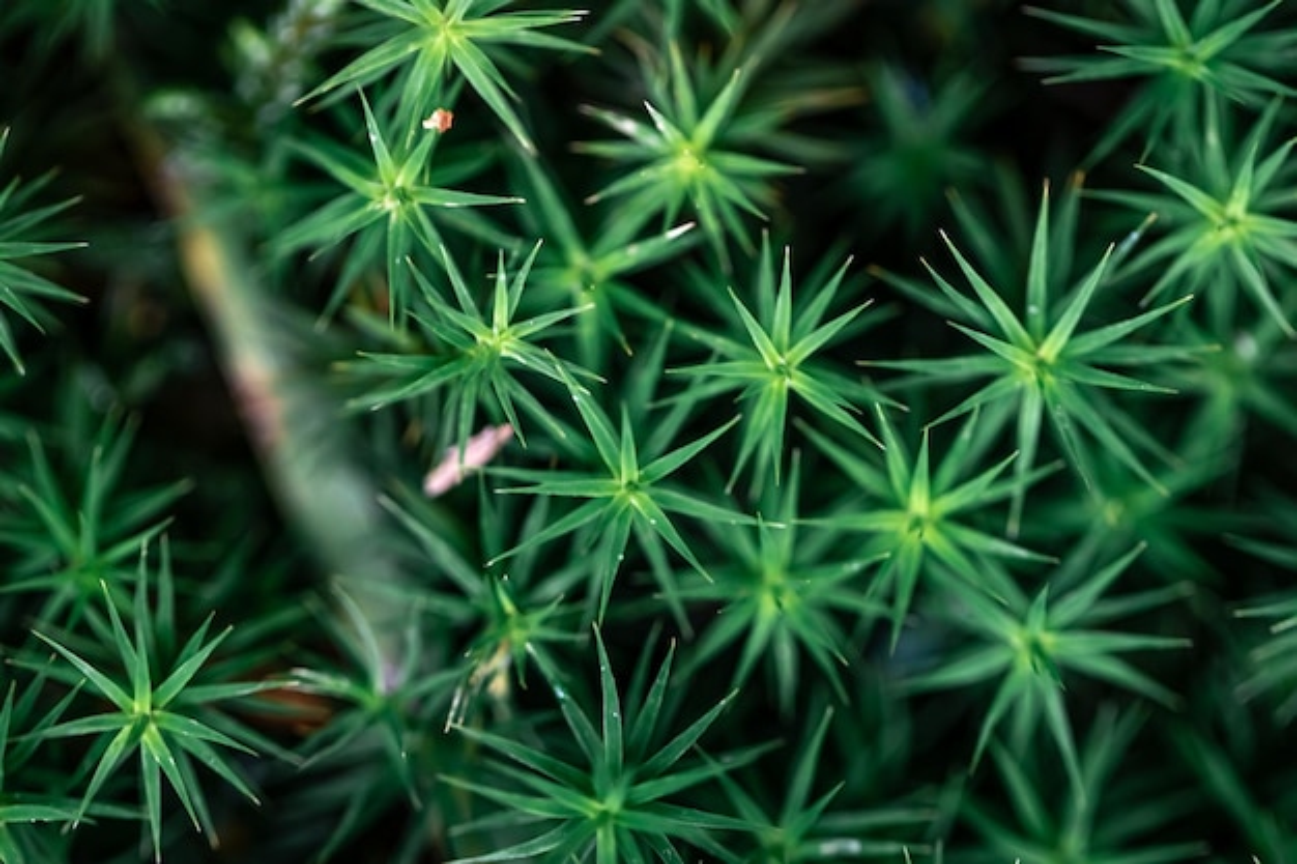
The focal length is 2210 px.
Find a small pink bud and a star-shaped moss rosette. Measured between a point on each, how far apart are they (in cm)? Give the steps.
Small pink bud: at (465, 458), depth ≈ 13.1 cm
Star-shaped moss rosette: at (1049, 361), depth ≈ 12.5 cm
Gap across the image ≈ 3.4 cm
Depth gap = 13.1 − 12.5 = 0.6 cm
Straight-line distance = √(gap across the image² + depth gap²) = √(3.4² + 0.6²) = 3.5 cm
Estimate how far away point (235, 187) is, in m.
0.143
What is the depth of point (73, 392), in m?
0.144
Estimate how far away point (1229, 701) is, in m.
0.143
